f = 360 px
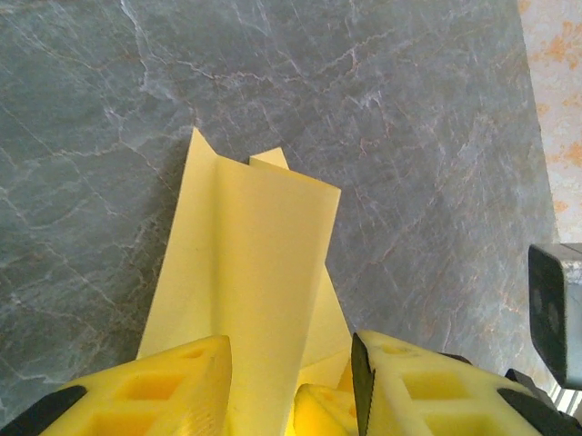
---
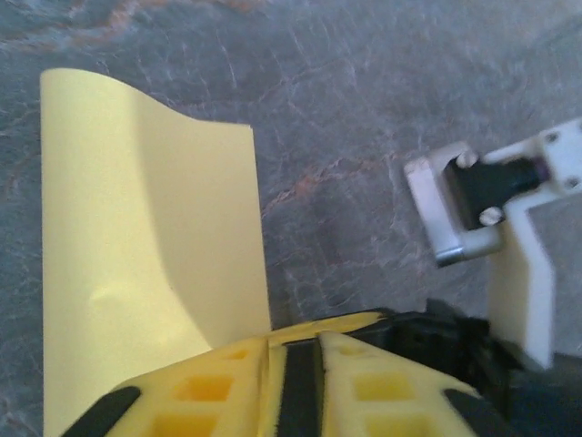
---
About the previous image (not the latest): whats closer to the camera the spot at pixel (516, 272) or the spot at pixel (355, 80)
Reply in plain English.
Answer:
The spot at pixel (355, 80).
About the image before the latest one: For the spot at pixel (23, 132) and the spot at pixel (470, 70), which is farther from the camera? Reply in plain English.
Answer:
Looks like the spot at pixel (470, 70).
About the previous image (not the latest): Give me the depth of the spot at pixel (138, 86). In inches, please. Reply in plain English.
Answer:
It's roughly 5.4 inches from the lens.
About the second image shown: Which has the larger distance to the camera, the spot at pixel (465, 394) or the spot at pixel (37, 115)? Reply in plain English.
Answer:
The spot at pixel (37, 115).
